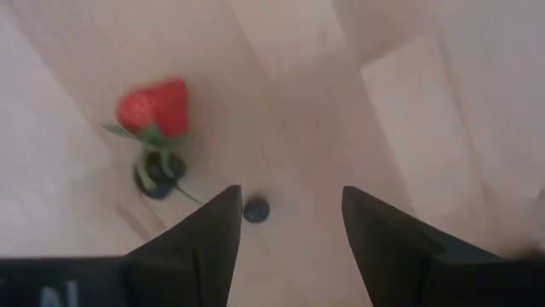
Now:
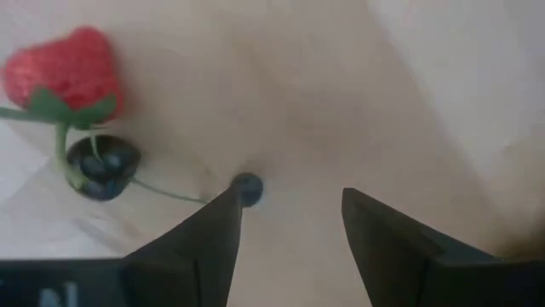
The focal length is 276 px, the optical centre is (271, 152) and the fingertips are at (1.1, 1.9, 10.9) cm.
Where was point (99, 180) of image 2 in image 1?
[157, 183]
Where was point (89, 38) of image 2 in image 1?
[179, 86]
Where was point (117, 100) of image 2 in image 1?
[185, 132]
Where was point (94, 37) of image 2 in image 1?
[181, 85]
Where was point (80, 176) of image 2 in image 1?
[150, 180]
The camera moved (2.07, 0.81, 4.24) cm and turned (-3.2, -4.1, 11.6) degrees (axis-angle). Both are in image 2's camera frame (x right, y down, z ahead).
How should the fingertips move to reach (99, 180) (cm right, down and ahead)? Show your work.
Match in image 1: (157, 183)
Lens distortion: small
Corrected for the turn = (157, 183) rotated by (3.2, 4.1, -11.6) degrees = (187, 187)
Disparity in x = 187 − 99 = 88 px
Pixels from centre = 187 − 271 = -84 px
Depth = (focal length × move right − pixels from centre × move ahead) ÷ disparity = (276 × 2.07 − (-84) × 4.24) ÷ 88 = (571.32 − (-356.16)) ÷ 88 = 927.48 ÷ 88 = 10.5 cm
Right of the camera = (x − centre x) × depth ÷ focal length = (99 − 271) × 10.5 ÷ 276 = -6.5 cm
Down from the camera = (y − centre y) × depth ÷ focal length = (180 − 152) × 10.5 ÷ 276 = 1.1 cm
From the fingertips = (right, down, depth) − fingertips = (-6.5, 1.1, 10.5) − (1.1, 1.9, 10.9) = (-7.6, -0.8, -0.4) cm
Would closing now pinch that exact spot? no
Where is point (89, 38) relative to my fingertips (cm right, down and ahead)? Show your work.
Match in image 1: (179, 86)
Lens distortion: small
Corrected for the turn = (179, 86) rotated by (3.2, 4.1, -11.6) degrees = (187, 89)
Disparity in x = 187 − 89 = 98 px
Pixels from centre = 187 − 271 = -84 px
Depth = (focal length × move right − pixels from centre × move ahead) ÷ disparity = (276 × 2.07 − (-84) × 4.24) ÷ 98 = (571.32 − (-356.16)) ÷ 98 = 927.48 ÷ 98 = 9.5 cm
Right of the camera = (x − centre x) × depth ÷ focal length = (89 − 271) × 9.5 ÷ 276 = -6.3 cm
Down from the camera = (y − centre y) × depth ÷ focal length = (38 − 152) × 9.5 ÷ 276 = -3.9 cm
From the fingertips = (right, down, depth) − fingertips = (-6.3, -3.9, 9.5) − (1.1, 1.9, 10.9) = (-7.4, -5.8, -1.4) cm
Would closing now pinch that exact spot? no
